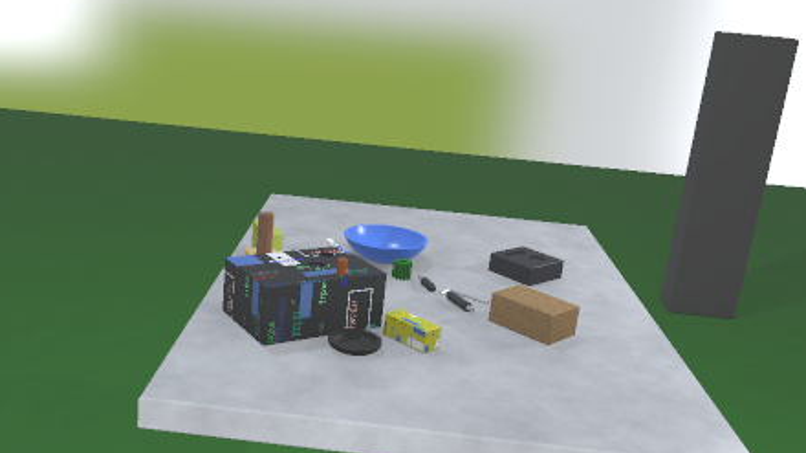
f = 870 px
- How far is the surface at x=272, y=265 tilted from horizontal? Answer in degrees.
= 0
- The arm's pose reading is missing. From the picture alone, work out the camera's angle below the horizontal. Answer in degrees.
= 16
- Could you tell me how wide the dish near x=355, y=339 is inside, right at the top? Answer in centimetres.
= 5
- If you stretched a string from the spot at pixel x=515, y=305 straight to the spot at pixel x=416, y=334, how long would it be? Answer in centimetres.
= 13
